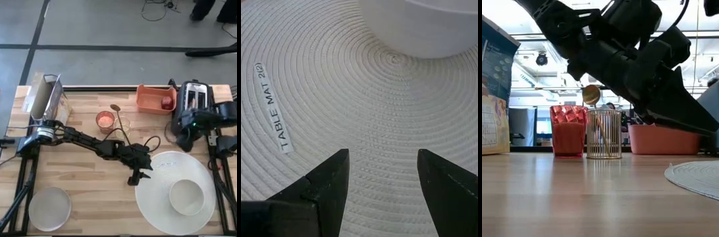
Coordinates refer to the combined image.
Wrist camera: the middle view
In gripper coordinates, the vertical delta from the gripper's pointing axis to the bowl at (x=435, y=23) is 7 cm up.
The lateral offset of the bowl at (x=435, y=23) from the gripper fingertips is 4 cm right.
